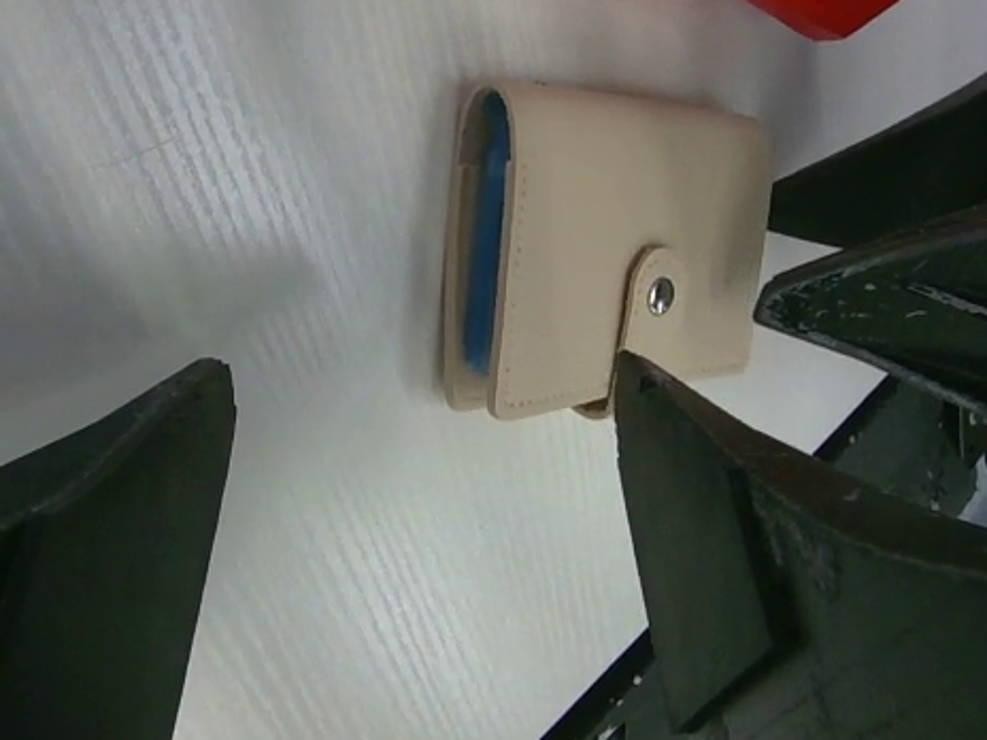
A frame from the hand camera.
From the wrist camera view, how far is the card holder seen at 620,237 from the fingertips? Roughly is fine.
Close to 8 centimeters.

